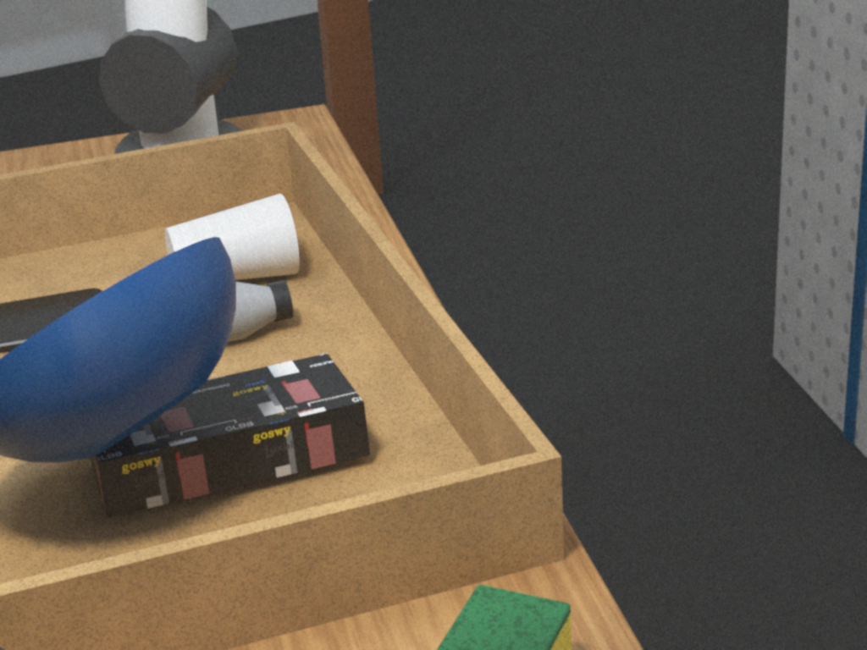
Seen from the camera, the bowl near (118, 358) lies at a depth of 3.1 feet.
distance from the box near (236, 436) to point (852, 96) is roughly 4.9 feet
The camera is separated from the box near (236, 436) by 3.5 feet.
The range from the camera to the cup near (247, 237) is 4.3 feet.
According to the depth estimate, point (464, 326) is 9.5 feet from the camera.
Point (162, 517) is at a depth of 3.5 feet.
